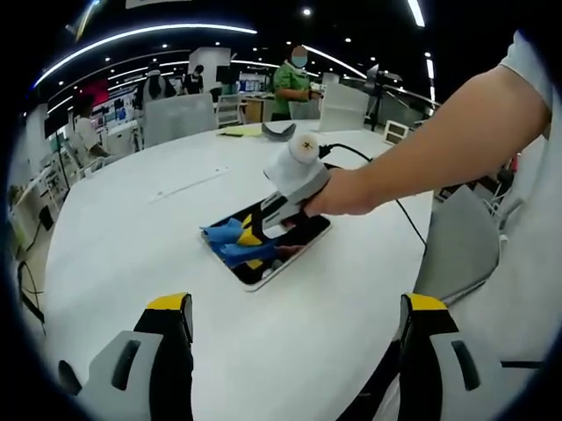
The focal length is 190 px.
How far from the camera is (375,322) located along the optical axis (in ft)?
0.76

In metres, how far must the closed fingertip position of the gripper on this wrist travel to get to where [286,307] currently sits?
0.15

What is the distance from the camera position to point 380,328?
222 mm

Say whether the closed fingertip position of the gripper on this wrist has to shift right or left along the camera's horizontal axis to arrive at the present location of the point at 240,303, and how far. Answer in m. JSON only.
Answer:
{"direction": "left", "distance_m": 0.072}

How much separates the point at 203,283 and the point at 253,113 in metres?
5.03

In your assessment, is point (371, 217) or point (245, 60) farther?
point (245, 60)

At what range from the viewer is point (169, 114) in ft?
2.60

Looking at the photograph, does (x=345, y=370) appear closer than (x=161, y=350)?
No

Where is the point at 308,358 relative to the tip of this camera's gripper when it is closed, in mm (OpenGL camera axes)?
(24, -132, -63)

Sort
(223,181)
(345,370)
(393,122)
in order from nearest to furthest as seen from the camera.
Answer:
(345,370) < (223,181) < (393,122)

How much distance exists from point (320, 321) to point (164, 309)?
215 mm

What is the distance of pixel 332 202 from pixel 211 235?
19.9cm

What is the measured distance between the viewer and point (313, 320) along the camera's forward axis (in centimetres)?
23.2

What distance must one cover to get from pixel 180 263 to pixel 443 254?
519mm

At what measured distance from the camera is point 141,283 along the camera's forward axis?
0.733 ft

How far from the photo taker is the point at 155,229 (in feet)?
1.06

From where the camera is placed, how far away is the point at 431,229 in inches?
17.76

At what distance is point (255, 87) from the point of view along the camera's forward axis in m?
4.99

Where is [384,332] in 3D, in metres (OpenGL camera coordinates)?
(0.139, -0.177, -0.215)

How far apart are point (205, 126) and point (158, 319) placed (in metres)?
1.22

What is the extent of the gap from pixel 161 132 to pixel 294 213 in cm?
104.5

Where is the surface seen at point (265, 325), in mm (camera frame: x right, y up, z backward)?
(-35, -149, -219)

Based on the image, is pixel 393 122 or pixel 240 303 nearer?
pixel 240 303

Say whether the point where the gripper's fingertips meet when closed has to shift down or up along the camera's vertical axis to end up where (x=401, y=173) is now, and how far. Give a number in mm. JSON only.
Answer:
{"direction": "up", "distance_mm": 98}

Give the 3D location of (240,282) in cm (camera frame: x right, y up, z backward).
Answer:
(-7.9, -10.2, -26.4)

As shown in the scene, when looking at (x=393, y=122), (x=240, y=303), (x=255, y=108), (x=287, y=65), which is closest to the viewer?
(x=240, y=303)

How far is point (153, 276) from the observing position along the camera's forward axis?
0.24 meters
